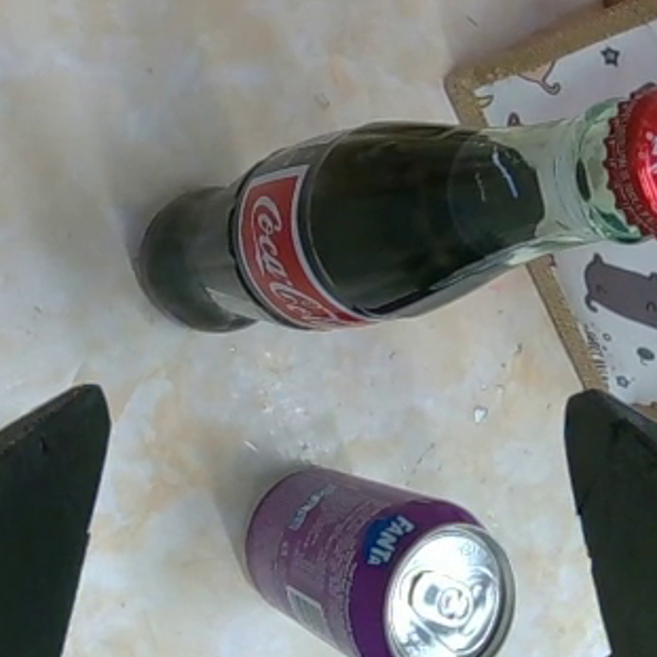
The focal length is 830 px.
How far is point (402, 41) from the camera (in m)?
0.415
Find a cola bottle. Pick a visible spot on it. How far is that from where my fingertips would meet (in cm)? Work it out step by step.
Where the fingertips would meet: at (337, 412), depth ≈ 14.9 cm
Cola bottle: at (379, 220), depth ≈ 20.3 cm
Ahead = object depth - fingertip depth = 20.3 - 14.9 = 5.4 cm
Right of the fingertips ≈ 1.1 cm
Down from the fingertips ≈ -4.0 cm
Distance = √(ahead² + right² + down²) = √(5.4² + 1.1² + (-4.0)²) = 6.8 cm
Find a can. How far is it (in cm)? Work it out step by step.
Position in the image: (385, 569)
Edge pixels: (333, 645), (429, 498)
Apparent size = √((429 - 333)² + (645 - 498)²) = 176 px
Physical size ≈ 6.1 cm
Distance = focal length · physical size / apparent size = 830 · 6.1 / 176 = 28.8 cm
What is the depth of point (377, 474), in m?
0.399
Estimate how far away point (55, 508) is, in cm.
12.5
